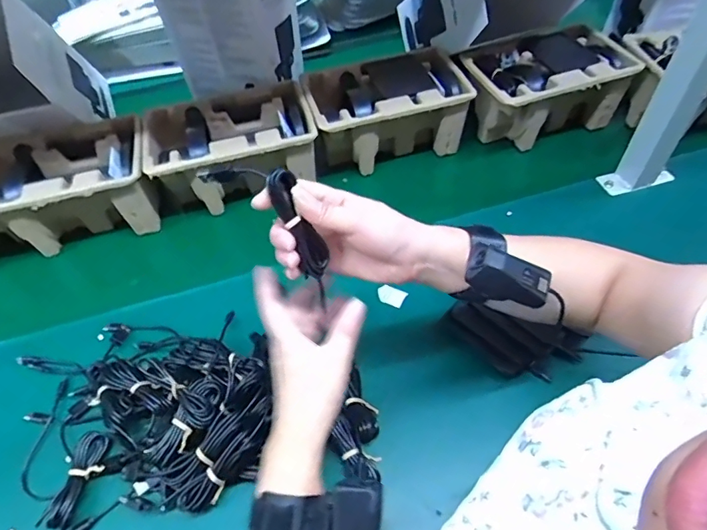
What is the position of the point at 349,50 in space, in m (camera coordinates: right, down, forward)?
(-0.009, -0.433, 0.962)

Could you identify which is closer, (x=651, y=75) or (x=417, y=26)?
(x=651, y=75)

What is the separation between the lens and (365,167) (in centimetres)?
71.8

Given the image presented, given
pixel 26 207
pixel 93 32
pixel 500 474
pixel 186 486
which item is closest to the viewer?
pixel 500 474

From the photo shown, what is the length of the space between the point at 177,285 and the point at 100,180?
0.21 metres

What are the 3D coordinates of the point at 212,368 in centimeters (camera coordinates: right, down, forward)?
(-14.6, 10.7, 49.0)

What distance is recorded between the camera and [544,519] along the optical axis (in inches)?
9.97

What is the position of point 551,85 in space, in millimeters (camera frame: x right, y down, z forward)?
(279, -253, 670)

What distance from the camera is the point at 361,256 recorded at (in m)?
0.38

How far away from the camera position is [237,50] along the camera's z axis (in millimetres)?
689

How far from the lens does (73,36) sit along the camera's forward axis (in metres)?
0.90

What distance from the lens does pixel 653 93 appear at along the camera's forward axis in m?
0.69

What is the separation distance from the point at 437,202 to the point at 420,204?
0.03 m

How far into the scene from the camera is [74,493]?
44.9cm

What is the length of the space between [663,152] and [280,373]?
1.974 feet

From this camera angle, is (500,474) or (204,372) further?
(204,372)

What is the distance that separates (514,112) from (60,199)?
0.59 meters

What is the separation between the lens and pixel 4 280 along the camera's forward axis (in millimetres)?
666

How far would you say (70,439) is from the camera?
1.590 ft

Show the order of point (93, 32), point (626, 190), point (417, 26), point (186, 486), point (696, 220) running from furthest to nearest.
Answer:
point (93, 32), point (417, 26), point (696, 220), point (626, 190), point (186, 486)

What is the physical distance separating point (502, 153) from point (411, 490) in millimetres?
519

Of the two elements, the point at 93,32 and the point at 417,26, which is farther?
the point at 93,32

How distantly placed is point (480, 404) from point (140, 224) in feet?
1.62
